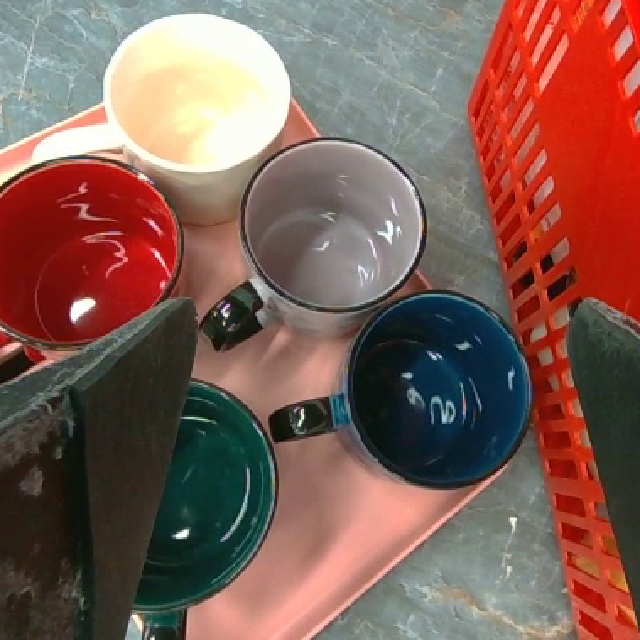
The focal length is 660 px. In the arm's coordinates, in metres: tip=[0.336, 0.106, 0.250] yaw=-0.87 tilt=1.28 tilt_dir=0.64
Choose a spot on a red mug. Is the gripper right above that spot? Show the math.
Red mug: at (75, 244)
Where the gripper would land: (305, 408)
Error right in the image ≈ -0.120 m
Error up in the image ≈ 0.090 m
Image right, in the arm's axes = (cos(yaw), sin(yaw)) = (cos(-0.87), sin(-0.87)) = (0.645, -0.764)
Image up, in the arm's axes = (-sin(yaw), cos(yaw)) = (0.764, 0.645)
Move = error right * image right + error up * image up = -0.120 * (0.645, -0.764) + 0.090 * (0.764, 0.645) = (-0.009, 0.150) m
New position = tip + move = (0.336, 0.106) + (-0.009, 0.150) = (0.327, 0.256) m
Length of the move = sqrt((-0.009)^2 + 0.150^2) = 0.150 m
Lined up (within 0.02 m)? 0.150 >= 0.02, so no
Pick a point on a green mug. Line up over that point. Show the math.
Green mug: at (213, 520)
Where the gripper would land: (305, 408)
Error right in the image ≈ -0.037 m
Error up in the image ≈ -0.047 m
Image right, in the arm's axes = (cos(yaw), sin(yaw)) = (cos(-0.87), sin(-0.87)) = (0.645, -0.764)
Image up, in the arm's axes = (-sin(yaw), cos(yaw)) = (0.764, 0.645)
Move = error right * image right + error up * image up = -0.037 * (0.645, -0.764) + (-0.047) * (0.764, 0.645) = (-0.060, -0.002) m
New position = tip + move = (0.336, 0.106) + (-0.060, -0.002) = (0.276, 0.104) m
Length of the move = sqrt((-0.060)^2 + (-0.002)^2) = 0.060 m
Lined up before moving (within 0.02 m)? 0.060 >= 0.02, so no
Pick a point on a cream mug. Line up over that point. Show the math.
Cream mug: at (195, 83)
Where the gripper would land: (305, 408)
Error right in the image ≈ -0.064 m
Error up in the image ≈ 0.171 m
Image right, in the arm's axes = (cos(yaw), sin(yaw)) = (cos(-0.87), sin(-0.87)) = (0.645, -0.764)
Image up, in the arm's axes = (-sin(yaw), cos(yaw)) = (0.764, 0.645)
Move = error right * image right + error up * image up = -0.064 * (0.645, -0.764) + 0.171 * (0.764, 0.645) = (0.089, 0.159) m
New position = tip + move = (0.336, 0.106) + (0.089, 0.159) = (0.425, 0.265) m
Length of the move = sqrt(0.089^2 + 0.159^2) = 0.182 m
Lined up before moving (within 0.02 m)? 0.182 >= 0.02, so no
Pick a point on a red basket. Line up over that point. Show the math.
Red basket: at (603, 137)
Where the gripper would land: (305, 408)
Error right in the image ≈ 0.107 m
Error up in the image ≈ 0.098 m
Image right, in the arm's axes = (cos(yaw), sin(yaw)) = (cos(-0.87), sin(-0.87)) = (0.645, -0.764)
Image up, in the arm's axes = (-sin(yaw), cos(yaw)) = (0.764, 0.645)
Move = error right * image right + error up * image up = 0.107 * (0.645, -0.764) + 0.098 * (0.764, 0.645) = (0.144, -0.019) m
New position = tip + move = (0.336, 0.106) + (0.144, -0.019) = (0.480, 0.087) m
Length of the move = sqrt(0.144^2 + (-0.019)^2) = 0.145 m
Lined up before moving (within 0.02 m)? 0.145 >= 0.02, so no
